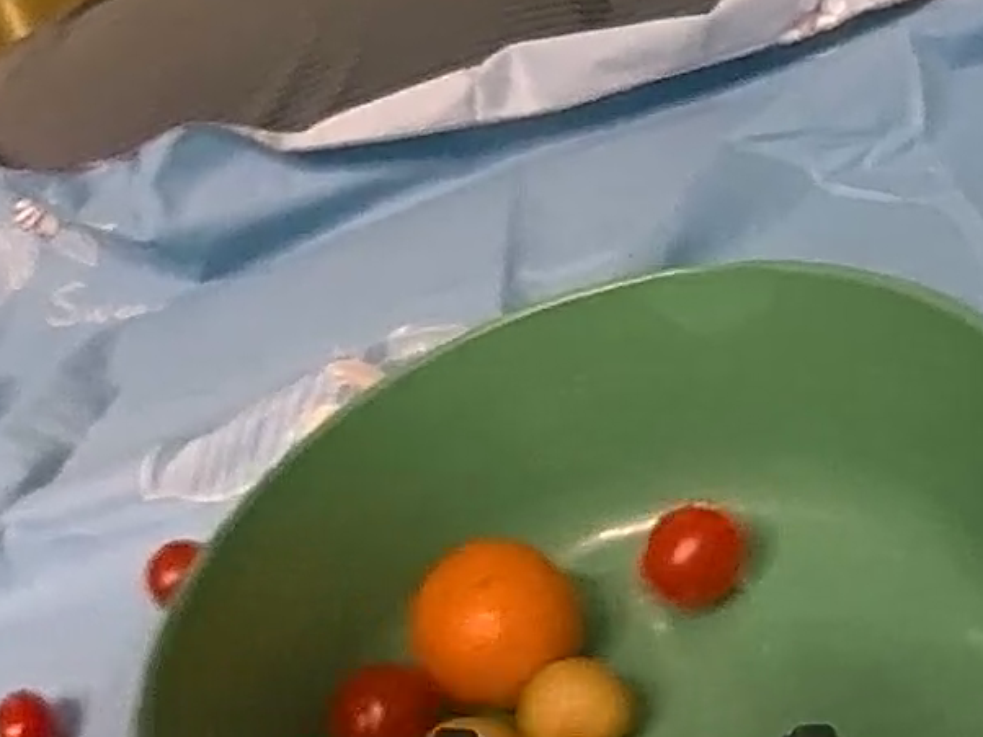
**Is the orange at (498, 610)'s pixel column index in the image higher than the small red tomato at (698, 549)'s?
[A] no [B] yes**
A

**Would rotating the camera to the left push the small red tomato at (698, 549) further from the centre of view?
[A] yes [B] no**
A

